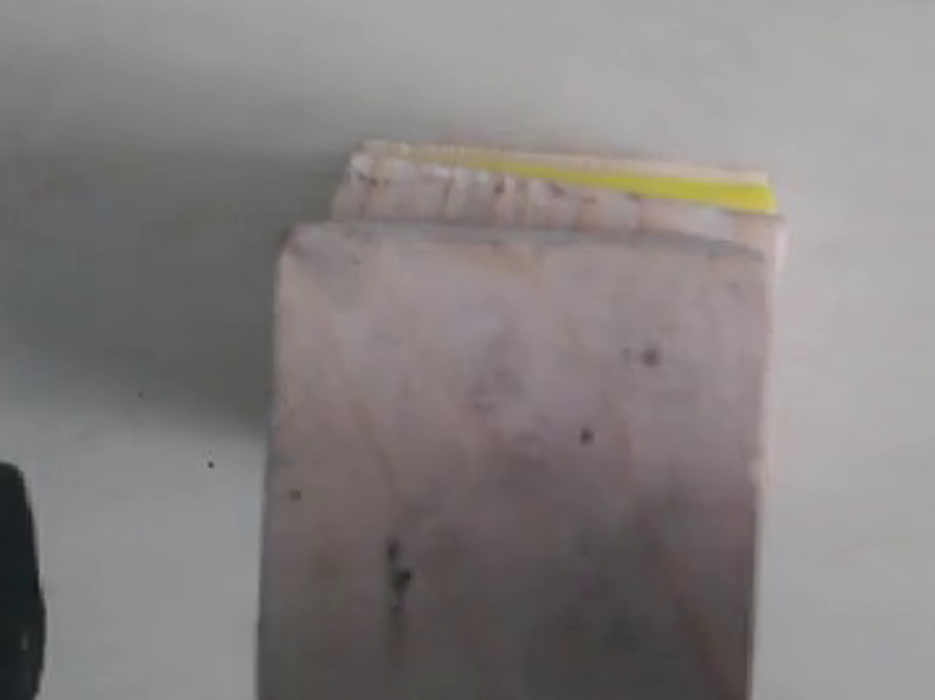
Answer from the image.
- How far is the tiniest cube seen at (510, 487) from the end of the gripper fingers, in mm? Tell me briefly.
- From the end effector fingertips to the tiniest cube seen at (510, 487) it is 20 millimeters.
